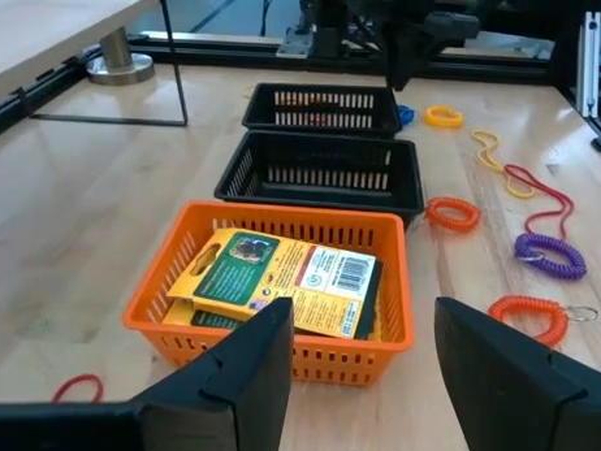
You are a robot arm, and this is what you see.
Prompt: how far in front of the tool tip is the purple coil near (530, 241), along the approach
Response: 23.6 cm ahead.

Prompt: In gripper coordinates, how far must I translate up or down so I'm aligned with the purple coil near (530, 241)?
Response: In the tool frame, the vertical correction needed to align with the purple coil near (530, 241) is 6.7 cm down.

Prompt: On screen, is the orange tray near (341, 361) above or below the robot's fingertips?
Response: The orange tray near (341, 361) appears below the robot's fingertips in the photo.

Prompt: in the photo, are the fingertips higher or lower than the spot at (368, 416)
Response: In the photo, the fingertips appear higher than the spot at (368, 416).

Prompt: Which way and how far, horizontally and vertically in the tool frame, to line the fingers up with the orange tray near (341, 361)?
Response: Move the gripper 0.1 cm to the left and 8.5 cm down.

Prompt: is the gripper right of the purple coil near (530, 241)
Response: No

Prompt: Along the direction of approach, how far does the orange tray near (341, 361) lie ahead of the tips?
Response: 9.5 cm from the fingertips.

